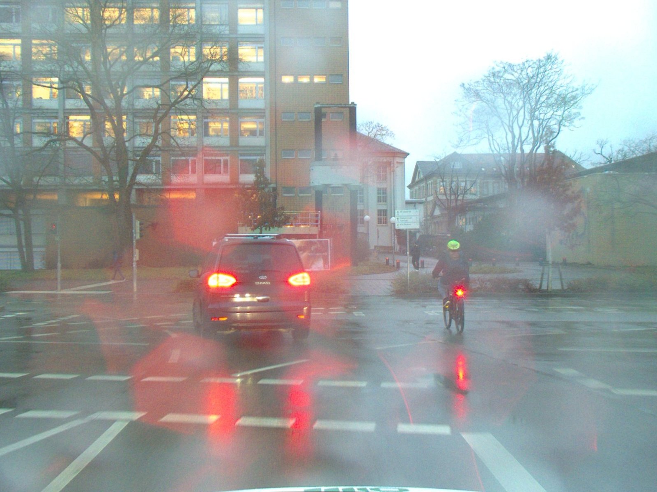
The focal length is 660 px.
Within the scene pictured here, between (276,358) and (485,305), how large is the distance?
4.12 metres

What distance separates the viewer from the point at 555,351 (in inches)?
387

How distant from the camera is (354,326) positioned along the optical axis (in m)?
10.5

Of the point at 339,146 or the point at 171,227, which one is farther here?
the point at 339,146

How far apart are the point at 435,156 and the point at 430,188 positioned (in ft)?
180

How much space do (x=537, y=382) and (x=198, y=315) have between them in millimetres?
5126

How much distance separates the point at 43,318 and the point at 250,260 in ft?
34.3

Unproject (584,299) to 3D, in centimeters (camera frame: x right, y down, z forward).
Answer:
(1007, 202, 2615)

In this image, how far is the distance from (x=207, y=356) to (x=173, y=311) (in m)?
0.83

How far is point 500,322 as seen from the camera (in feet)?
39.6

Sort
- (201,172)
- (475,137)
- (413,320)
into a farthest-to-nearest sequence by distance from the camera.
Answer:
1. (201,172)
2. (475,137)
3. (413,320)

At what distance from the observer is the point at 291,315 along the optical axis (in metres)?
10.5

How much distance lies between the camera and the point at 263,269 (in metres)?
10.4

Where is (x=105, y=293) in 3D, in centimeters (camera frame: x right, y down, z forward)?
(-1021, 209, 3029)

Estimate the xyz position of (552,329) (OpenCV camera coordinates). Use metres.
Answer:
(4.48, 1.58, 13.31)

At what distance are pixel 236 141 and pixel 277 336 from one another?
191 feet

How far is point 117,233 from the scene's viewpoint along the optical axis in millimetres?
53110

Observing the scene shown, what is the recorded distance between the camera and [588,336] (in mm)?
11850

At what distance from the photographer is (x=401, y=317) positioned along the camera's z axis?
12.3 metres

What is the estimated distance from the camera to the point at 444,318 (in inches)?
479

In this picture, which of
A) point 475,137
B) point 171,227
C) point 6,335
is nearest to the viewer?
point 6,335

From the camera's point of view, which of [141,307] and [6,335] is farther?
[6,335]
